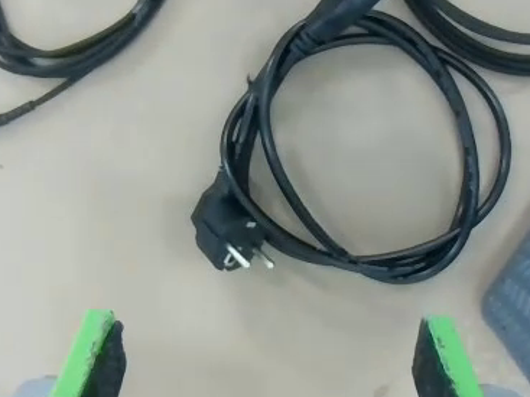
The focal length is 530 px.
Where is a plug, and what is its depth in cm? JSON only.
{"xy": [230, 236], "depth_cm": 27.0}
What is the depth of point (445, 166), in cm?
30.6
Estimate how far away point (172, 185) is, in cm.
30.1
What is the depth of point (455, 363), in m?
0.11
